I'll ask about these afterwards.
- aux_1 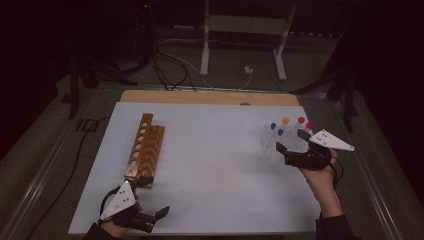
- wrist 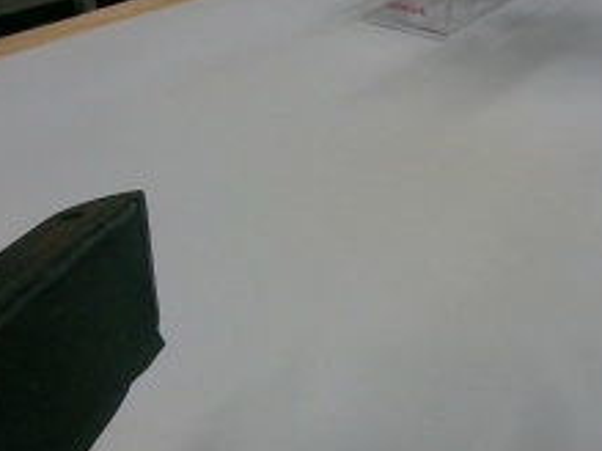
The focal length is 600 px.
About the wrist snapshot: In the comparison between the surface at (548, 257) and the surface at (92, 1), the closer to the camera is the surface at (548, 257).
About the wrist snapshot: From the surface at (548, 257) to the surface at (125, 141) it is 0.235 m.
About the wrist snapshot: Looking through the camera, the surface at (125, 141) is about 0.348 m away.
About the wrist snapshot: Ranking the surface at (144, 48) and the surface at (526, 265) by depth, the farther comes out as the surface at (144, 48).
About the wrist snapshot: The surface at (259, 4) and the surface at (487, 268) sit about 0.381 m from each other.
